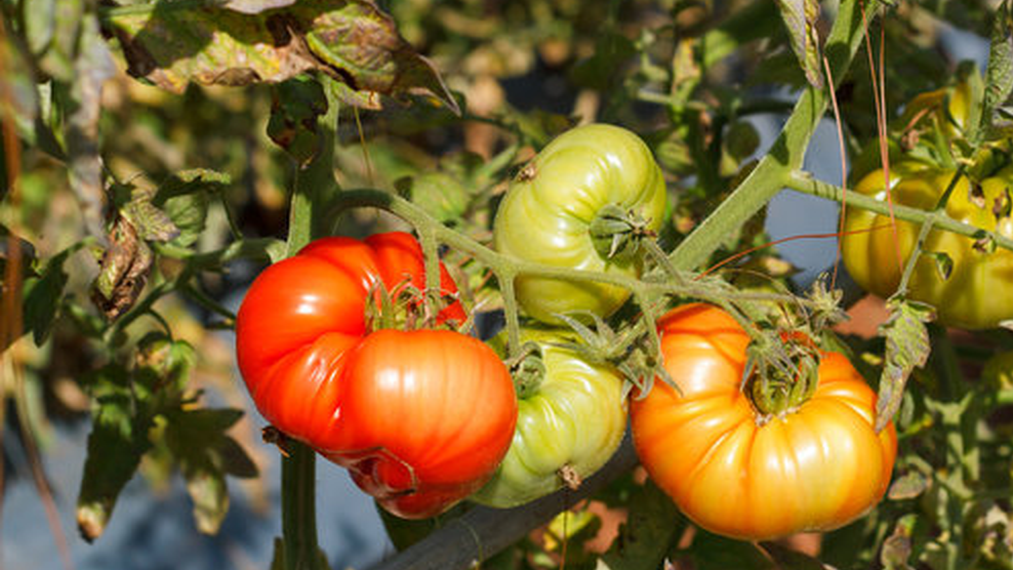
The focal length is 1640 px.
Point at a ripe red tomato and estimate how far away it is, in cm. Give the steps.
Position in the image: (374, 374)
Edges: (265, 269), (484, 478)
Size in the image = √((484 − 265)² + (478 − 269)²) = 303 px
Physical size ≈ 8.1 cm
Depth = focal length × physical size ÷ size in the image = 1640 × 8.1 ÷ 303 = 43.8 cm
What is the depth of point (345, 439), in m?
0.436
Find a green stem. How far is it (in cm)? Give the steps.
Position in the image: (534, 267)
Edges: (333, 201), (792, 300)
Size in the image = √((792 − 333)² + (300 − 201)²) = 470 px
Physical size ≈ 13.4 cm
Depth = focal length × physical size ÷ size in the image = 1640 × 13.4 ÷ 470 = 46.8 cm
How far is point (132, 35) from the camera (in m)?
0.417
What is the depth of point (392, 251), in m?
0.483
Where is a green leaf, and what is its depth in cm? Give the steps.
Position in the image: (275, 39)
Edges: (111, 27), (427, 60)
Size in the image = √((427 − 111)² + (60 − 27)²) = 318 px
Physical size ≈ 8.2 cm
Depth = focal length × physical size ÷ size in the image = 1640 × 8.2 ÷ 318 = 42.3 cm
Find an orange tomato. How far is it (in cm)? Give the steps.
Position in the image: (753, 443)
Edges: (653, 388), (880, 497)
Size in the image = √((880 − 653)² + (497 − 388)²) = 252 px
Physical size ≈ 7.2 cm
Depth = focal length × physical size ÷ size in the image = 1640 × 7.2 ÷ 252 = 46.9 cm
